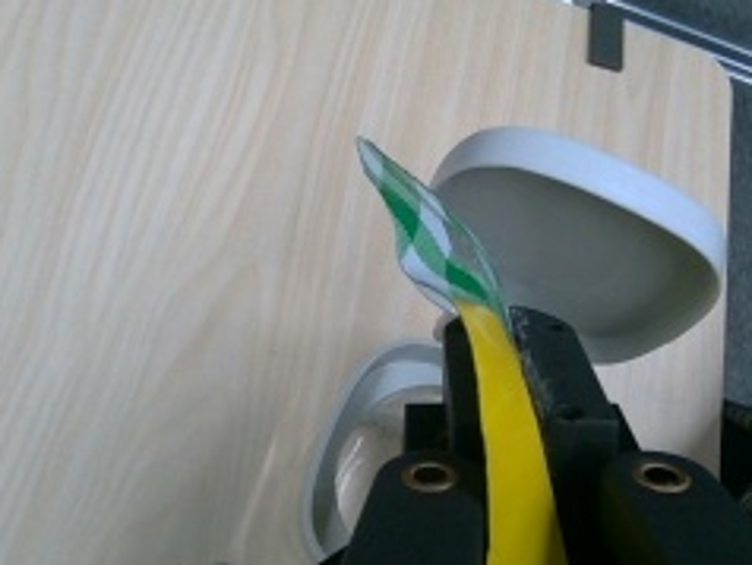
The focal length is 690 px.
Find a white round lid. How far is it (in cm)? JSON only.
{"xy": [601, 244], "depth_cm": 17.0}
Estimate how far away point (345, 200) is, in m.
0.330
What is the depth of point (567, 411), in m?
0.087
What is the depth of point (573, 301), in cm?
19.8
